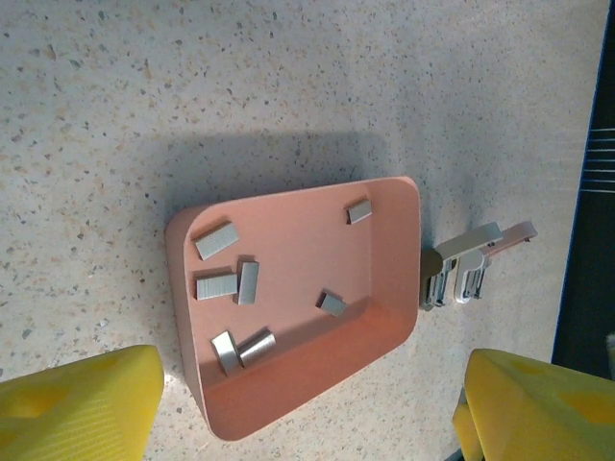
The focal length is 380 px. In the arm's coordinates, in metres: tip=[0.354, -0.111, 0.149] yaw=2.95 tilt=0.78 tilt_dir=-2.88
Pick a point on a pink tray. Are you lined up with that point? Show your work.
Pink tray: at (306, 249)
Where the gripper would land if it went straight down: (139, 264)
Offset right in the picture ≈ 0.112 m
Offset up in the picture ≈ -0.007 m, ignoring height (the point only appears above the landing spot because of the viewpoint)
Picture right, in the arm's axes = (cos(yaw), sin(yaw)) = (cos(2.95), sin(2.95)) = (-0.982, 0.190)
Picture up, in the arm's axes = (-sin(yaw), cos(yaw)) = (-0.190, -0.982)
Move = offset right · picture right + offset up · picture up = 0.112 · (-0.982, 0.190) + (-0.007) · (-0.190, -0.982) = (-0.109, 0.028) m
Goal = tip + move = (0.354, -0.111) + (-0.109, 0.028) = (0.245, -0.083) m
Distance to move = √((-0.109)² + 0.028²) = 0.113 m
Lined up (within 0.02 m)? 0.113 ≥ 0.02, so no
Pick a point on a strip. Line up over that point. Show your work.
Strip: at (225, 235)
Where the gripper would land if it went straight down: (139, 264)
Offset right in the picture ≈ 0.048 m
Offset up in the picture ≈ 0.011 m
Picture right, in the arm's axes = (cos(yaw), sin(yaw)) = (cos(2.95), sin(2.95)) = (-0.982, 0.190)
Picture up, in the arm's axes = (-sin(yaw), cos(yaw)) = (-0.190, -0.982)
Move = offset right · picture right + offset up · picture up = 0.048 · (-0.982, 0.190) + 0.011 · (-0.190, -0.982) = (-0.049, -0.002) m
Goal = tip + move = (0.354, -0.111) + (-0.049, -0.002) = (0.305, -0.113) m
Distance to move = √((-0.049)² + (-0.002)²) = 0.049 m
Lined up before the move (within 0.02 m)? 0.049 ≥ 0.02, so no
